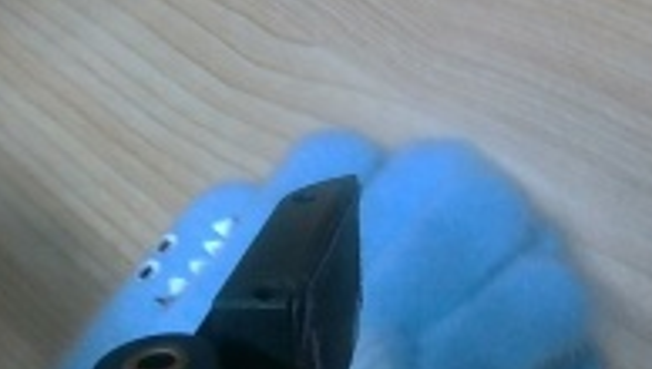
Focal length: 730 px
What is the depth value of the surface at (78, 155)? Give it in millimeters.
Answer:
201
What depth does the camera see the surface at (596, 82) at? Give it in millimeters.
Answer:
163
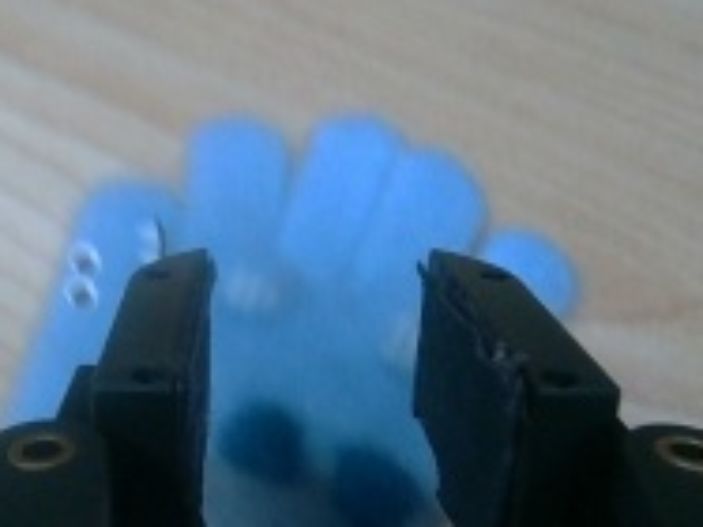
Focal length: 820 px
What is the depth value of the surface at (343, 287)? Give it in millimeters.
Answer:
144
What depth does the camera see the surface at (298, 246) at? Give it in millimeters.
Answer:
148
